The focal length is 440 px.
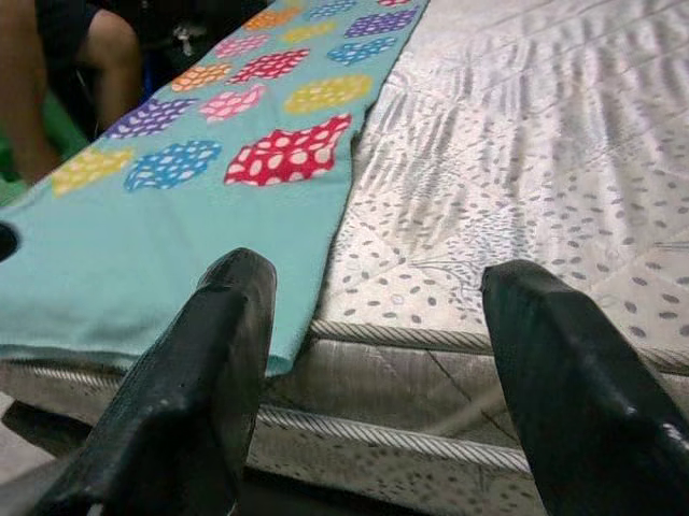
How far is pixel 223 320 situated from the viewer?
0.07 metres

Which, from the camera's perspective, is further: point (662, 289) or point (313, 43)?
point (313, 43)

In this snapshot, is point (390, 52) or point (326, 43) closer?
point (390, 52)

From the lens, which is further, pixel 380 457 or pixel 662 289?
pixel 380 457

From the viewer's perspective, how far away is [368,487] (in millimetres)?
373

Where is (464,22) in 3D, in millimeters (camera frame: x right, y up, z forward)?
(207, 402, 756)

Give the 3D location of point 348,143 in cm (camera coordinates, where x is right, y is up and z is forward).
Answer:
(0.4, 11.8, 46.7)

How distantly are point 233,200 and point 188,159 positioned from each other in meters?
0.17

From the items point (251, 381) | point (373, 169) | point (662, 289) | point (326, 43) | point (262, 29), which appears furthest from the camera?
point (262, 29)

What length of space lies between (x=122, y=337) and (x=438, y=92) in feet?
1.48

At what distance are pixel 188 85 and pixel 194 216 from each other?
525 millimetres

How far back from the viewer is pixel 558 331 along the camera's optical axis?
0.07m

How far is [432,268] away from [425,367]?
0.08 m

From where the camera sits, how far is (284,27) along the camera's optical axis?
102.2 centimetres

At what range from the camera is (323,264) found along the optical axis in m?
0.34

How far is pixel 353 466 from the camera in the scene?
0.35 metres

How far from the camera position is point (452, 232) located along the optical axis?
0.35 m

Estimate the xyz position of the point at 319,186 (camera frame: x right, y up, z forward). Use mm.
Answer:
(-25, 69, 444)

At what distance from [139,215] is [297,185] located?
184mm

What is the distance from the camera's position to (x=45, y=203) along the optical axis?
22.69 inches

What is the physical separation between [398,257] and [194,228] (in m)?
0.21

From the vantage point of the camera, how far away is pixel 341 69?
2.333 feet

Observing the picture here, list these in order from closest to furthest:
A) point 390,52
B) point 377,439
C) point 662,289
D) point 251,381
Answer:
point 251,381 < point 662,289 < point 377,439 < point 390,52
